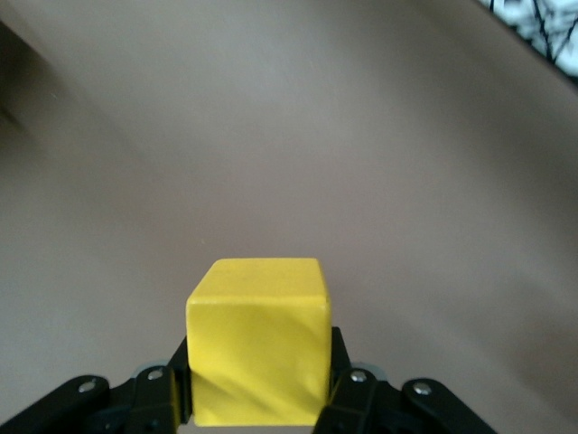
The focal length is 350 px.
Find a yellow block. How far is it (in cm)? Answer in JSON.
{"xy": [259, 312], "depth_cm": 12.4}
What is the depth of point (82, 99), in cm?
45.4
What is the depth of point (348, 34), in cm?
39.5
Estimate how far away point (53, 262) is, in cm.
48.9
